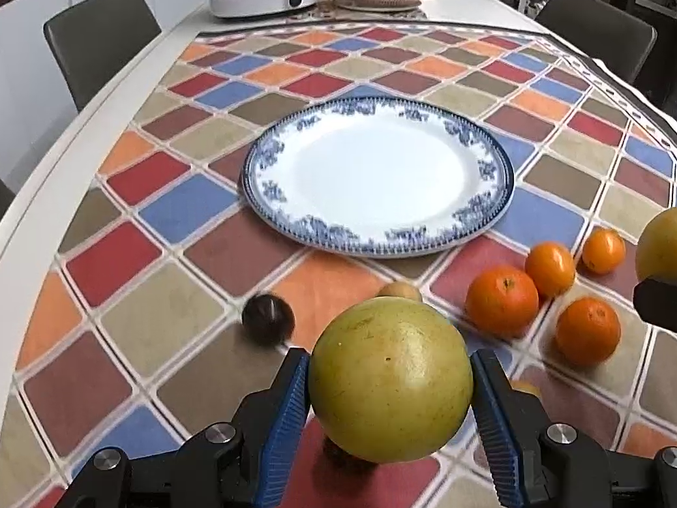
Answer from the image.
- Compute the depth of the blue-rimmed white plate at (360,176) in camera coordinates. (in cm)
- around 31.7 cm
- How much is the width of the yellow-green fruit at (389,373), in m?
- around 0.044 m
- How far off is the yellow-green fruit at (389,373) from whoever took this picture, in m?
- around 0.093 m
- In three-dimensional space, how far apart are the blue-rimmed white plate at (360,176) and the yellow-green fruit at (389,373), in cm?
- around 24.3 cm
